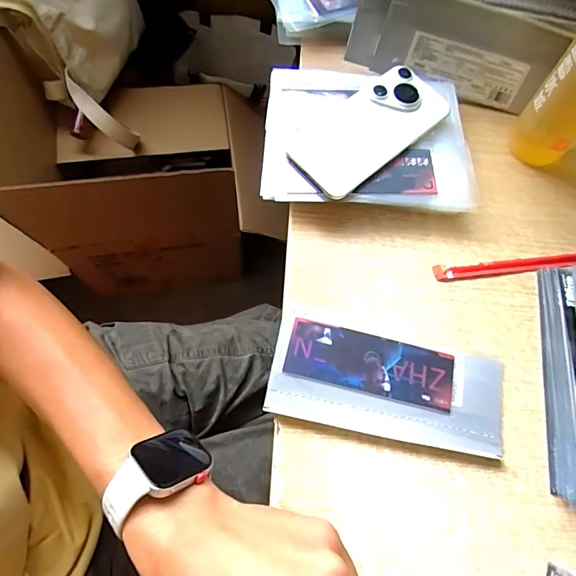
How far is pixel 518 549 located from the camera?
0.294 m

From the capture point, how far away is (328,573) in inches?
7.62

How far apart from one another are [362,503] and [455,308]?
17.8 cm

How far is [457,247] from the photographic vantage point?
0.375 m

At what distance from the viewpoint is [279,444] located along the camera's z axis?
308 mm

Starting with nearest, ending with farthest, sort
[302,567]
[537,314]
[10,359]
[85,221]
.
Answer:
[302,567] → [10,359] → [537,314] → [85,221]

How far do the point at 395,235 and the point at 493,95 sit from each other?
19.2cm

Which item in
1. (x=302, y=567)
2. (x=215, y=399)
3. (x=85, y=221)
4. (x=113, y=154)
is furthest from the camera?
(x=113, y=154)

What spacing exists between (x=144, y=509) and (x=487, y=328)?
0.296 metres

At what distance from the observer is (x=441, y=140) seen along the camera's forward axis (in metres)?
0.374

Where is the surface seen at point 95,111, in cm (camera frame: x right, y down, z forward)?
(-42.0, -38.5, 87.8)

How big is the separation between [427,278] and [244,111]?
755 mm

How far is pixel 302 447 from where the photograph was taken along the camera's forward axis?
30.8 cm

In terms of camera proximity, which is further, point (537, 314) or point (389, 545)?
point (537, 314)

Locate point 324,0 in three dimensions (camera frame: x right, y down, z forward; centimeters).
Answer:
(3.9, -30.5, 42.7)

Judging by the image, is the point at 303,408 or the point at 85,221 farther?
the point at 85,221

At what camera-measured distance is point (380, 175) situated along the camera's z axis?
0.360 metres

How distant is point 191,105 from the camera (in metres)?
0.972

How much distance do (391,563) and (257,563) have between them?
14.1 cm

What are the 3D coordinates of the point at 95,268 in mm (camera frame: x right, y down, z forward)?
(-452, -46, 945)

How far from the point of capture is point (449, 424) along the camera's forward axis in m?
0.315

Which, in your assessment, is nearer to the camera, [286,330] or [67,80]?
[286,330]

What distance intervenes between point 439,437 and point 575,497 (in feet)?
0.334
